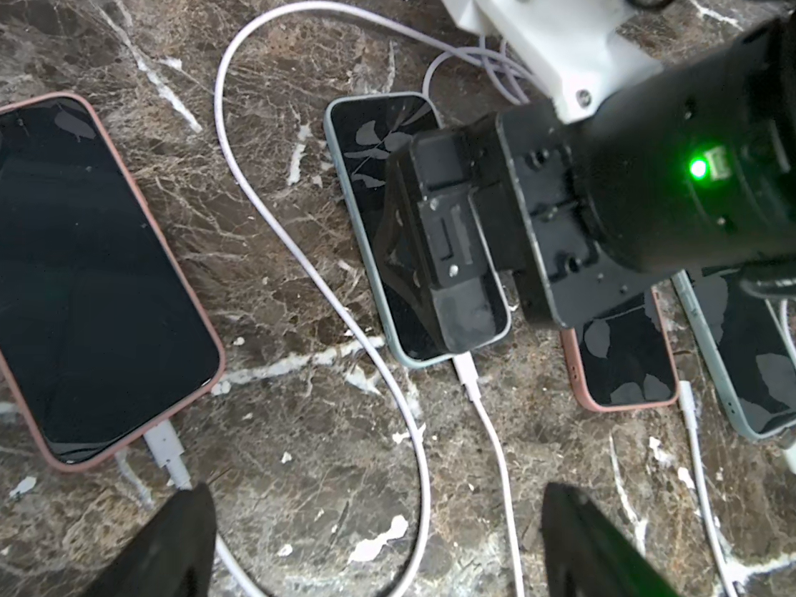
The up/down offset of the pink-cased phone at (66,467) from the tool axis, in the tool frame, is 6.7 cm down.
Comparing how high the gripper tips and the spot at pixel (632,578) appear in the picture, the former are higher.
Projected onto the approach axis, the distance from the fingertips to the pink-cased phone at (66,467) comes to 6.3 cm.
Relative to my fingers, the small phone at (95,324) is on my left.
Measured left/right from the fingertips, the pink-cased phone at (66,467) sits 11.7 cm left.
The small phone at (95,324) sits 20.2 cm from the camera.
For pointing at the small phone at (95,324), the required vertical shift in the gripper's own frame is down.
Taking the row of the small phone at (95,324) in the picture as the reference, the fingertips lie below it.
